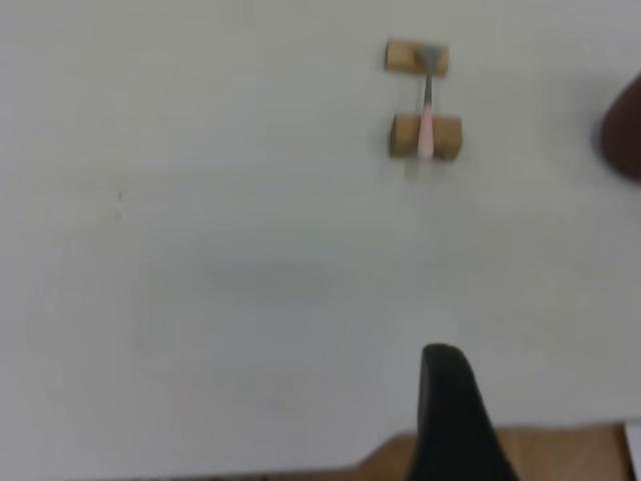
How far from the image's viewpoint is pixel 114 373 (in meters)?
0.483

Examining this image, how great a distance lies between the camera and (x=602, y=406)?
1.624ft

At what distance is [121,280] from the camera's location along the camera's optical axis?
0.516 meters

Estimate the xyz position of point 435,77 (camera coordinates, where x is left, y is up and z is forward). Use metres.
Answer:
(-0.110, 0.174, 0.629)

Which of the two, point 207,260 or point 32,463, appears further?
point 207,260

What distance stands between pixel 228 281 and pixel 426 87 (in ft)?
0.902

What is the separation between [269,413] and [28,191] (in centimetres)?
29.1

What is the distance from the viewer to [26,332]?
493mm

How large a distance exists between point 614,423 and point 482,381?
0.106 m

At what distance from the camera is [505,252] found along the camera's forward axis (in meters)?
0.549

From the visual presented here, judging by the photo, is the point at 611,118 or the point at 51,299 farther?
the point at 611,118

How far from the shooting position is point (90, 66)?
0.610 metres

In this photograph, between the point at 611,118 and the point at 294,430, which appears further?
the point at 611,118

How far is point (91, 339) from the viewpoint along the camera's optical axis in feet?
1.619

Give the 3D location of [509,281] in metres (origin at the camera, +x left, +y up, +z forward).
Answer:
(-0.159, -0.029, 0.537)

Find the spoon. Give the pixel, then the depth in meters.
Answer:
(427, 109), 0.574 meters

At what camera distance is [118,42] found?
0.625 metres

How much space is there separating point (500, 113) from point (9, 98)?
47.4cm
